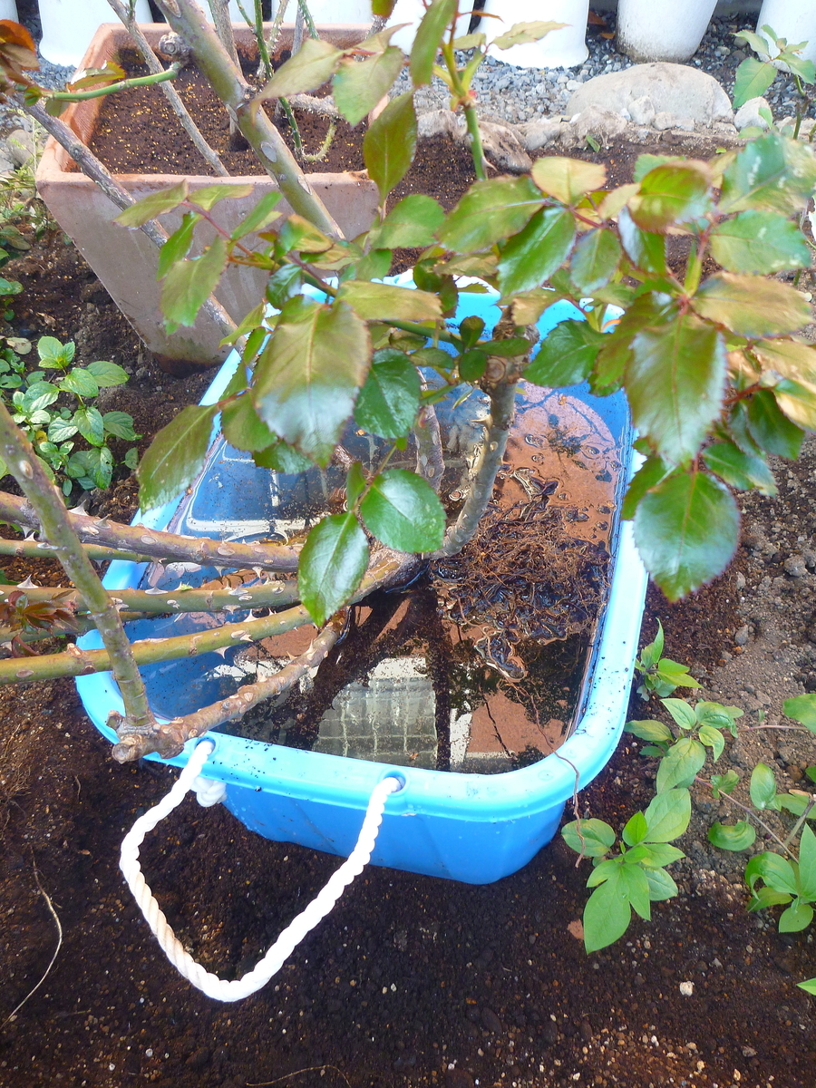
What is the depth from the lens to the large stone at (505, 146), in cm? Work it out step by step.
Edges: (488, 121), (515, 173)
Real size across the line of sight ≈ 9.3 cm
Size in the image = √((515 − 488)² + (173 − 121)²) = 59 px
Focal length ≈ 880 px
Depth = focal length × real size / size in the image = 880 × 9.3 / 59 = 138.7 cm
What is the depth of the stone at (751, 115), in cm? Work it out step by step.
Edges: (735, 114), (769, 114)
Real size across the line of sight ≈ 7.3 cm
Size in the image = 769 − 735 = 34 px
Depth = focal length × real size / size in the image = 880 × 7.3 / 34 = 188.9 cm
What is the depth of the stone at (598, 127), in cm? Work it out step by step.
Edges: (562, 128), (625, 128)
Real size across the line of sight ≈ 10.3 cm
Size in the image = 625 − 562 = 63 px
Depth = focal length × real size / size in the image = 880 × 10.3 / 63 = 143.9 cm
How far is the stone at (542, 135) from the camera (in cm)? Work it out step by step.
Edges: (518, 130), (561, 116)
Real size across the line of sight ≈ 7.8 cm
Size in the image = √((561 − 518)² + (130 − 116)²) = 45 px
Depth = focal length × real size / size in the image = 880 × 7.8 / 45 = 152.5 cm
